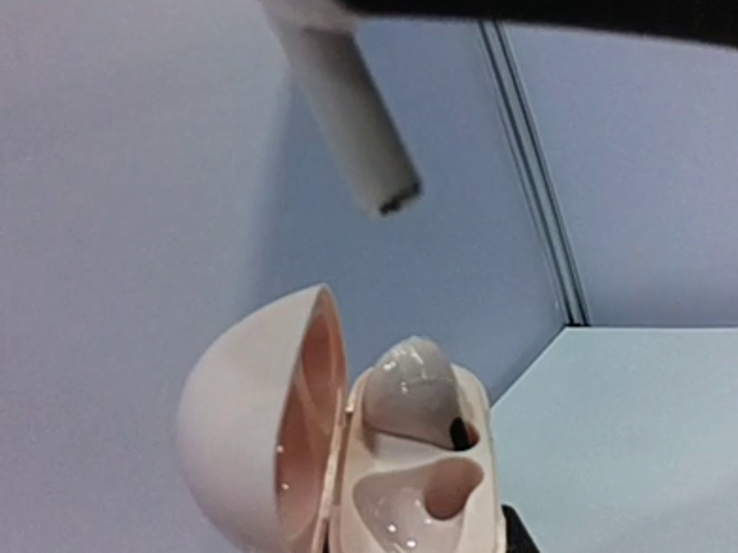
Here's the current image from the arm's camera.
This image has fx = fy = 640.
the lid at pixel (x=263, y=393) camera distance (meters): 0.069
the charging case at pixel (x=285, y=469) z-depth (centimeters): 6.8
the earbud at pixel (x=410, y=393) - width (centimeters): 1.3
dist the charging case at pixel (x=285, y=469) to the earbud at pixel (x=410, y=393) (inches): 0.9
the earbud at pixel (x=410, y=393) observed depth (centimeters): 8.4
